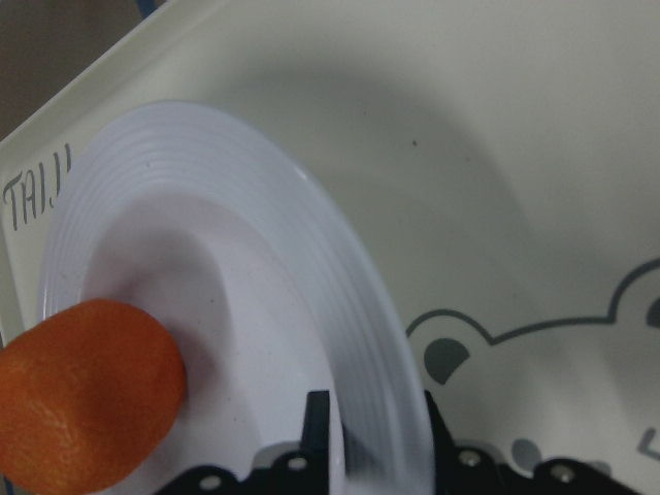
how much farther the surface at (269, 321) is than the surface at (533, 171)	1.5 in
the surface at (607, 174) depth	5.4 in
farther item, the surface at (368, 281) vs the surface at (578, 416)	the surface at (578, 416)
the surface at (68, 319) distance to camera	7.2 in
3D dist the surface at (533, 171) to the surface at (408, 95)	2.0 in
the surface at (408, 95) depth	6.6 in
distance between the surface at (607, 174) and the surface at (269, 321)	4.9 in
